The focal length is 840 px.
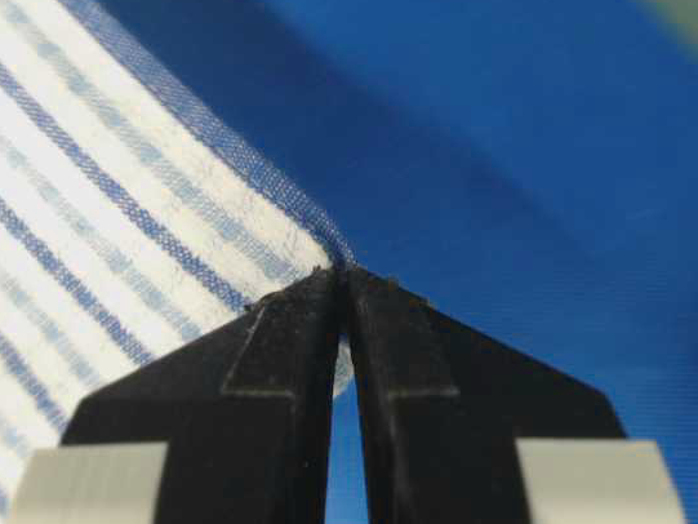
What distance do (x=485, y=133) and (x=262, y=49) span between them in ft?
0.234

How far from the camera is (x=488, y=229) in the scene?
0.790 feet

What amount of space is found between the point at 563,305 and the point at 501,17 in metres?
0.087

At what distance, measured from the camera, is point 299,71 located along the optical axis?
0.820ft

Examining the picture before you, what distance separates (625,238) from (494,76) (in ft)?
0.197

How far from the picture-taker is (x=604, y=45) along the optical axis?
9.74 inches

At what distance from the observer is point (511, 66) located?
0.813 feet

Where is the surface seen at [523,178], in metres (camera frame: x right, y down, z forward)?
(0.050, -0.024, 0.243)

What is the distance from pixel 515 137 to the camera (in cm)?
24.5

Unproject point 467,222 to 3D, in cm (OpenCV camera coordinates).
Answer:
(3.4, -1.1, 24.1)

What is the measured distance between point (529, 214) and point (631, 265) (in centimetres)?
3.1

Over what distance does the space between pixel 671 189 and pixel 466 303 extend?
2.62 inches

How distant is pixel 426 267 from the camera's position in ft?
0.783

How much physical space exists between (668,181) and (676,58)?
38 millimetres

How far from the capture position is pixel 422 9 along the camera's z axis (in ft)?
0.824

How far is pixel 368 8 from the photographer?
25.2 cm

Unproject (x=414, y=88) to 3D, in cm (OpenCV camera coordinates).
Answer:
(1.9, -5.1, 24.8)

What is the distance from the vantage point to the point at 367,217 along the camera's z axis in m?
0.242
